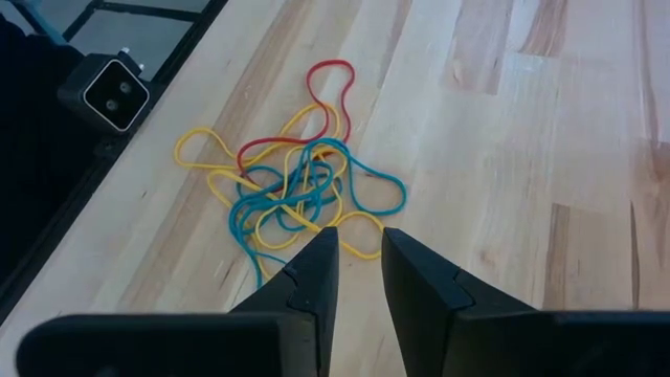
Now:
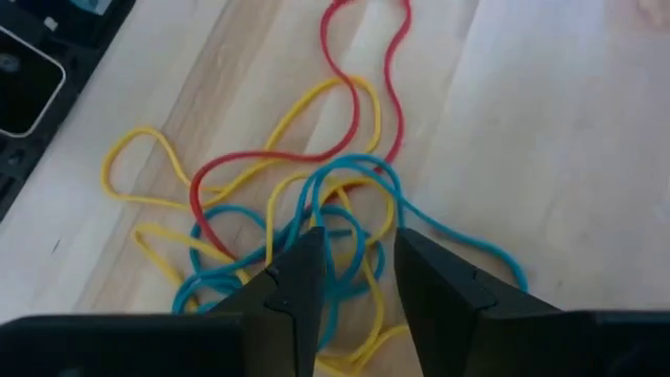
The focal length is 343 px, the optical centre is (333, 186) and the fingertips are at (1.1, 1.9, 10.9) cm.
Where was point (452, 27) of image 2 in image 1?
[375, 83]
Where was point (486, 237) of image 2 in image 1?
[390, 172]
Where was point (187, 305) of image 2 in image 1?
[237, 215]
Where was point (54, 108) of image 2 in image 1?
[141, 115]
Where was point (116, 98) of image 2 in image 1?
[179, 113]
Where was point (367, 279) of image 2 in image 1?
[335, 194]
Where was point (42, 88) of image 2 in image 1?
[135, 103]
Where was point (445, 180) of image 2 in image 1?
[371, 149]
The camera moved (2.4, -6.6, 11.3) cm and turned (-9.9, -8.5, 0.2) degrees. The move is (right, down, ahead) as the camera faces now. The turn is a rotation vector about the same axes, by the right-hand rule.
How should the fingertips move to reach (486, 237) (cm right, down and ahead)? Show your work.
Match in image 1: (390, 172)
Lens distortion: small
Corrected for the turn = (390, 172) rotated by (9.9, 8.5, -0.2) degrees = (446, 110)
Parallax in y = 110 − 237 = -127 px
Pixels from centre = 110 − 186 = -76 px
Depth = (focal length × move down − pixels from centre × move ahead) / parallax = (343 × (-6.6) − (-76) × 11.3) / (-127) = (-2263.8 − (-858.8)) / (-127) = -1405 / (-127) = 11.1 cm
Right of the camera = (x − centre x) × depth / focal length = (486 − 333) × 11.1 / 343 = 5.0 cm
Down from the camera = (y − centre y) × depth / focal length = (237 − 186) × 11.1 / 343 = 1.7 cm
From the fingertips = (right, down, depth) − fingertips = (5.0, 1.7, 11.1) − (1.1, 1.9, 10.9) = (3.9, -0.2, 0.2) cm
Would the fingertips close on that exact spot? maybe
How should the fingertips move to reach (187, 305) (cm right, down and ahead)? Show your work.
Match in image 1: (237, 215)
Lens distortion: small
Corrected for the turn = (237, 215) rotated by (9.9, 8.5, -0.2) degrees = (290, 156)
Parallax in y = 156 − 305 = -149 px
Pixels from centre = 156 − 186 = -30 px
Depth = (focal length × move down − pixels from centre × move ahead) / parallax = (343 × (-6.6) − (-30) × 11.3) / (-149) = (-2263.8 − (-339)) / (-149) = -1924.8 / (-149) = 12.9 cm
Right of the camera = (x − centre x) × depth / focal length = (187 − 333) × 12.9 / 343 = -5.5 cm
Down from the camera = (y − centre y) × depth / focal length = (305 − 186) × 12.9 / 343 = 4.5 cm
From the fingertips = (right, down, depth) − fingertips = (-5.5, 4.5, 12.9) − (1.1, 1.9, 10.9) = (-6.6, 2.6, 2.0) cm
Would the fingertips close on that exact spot? no
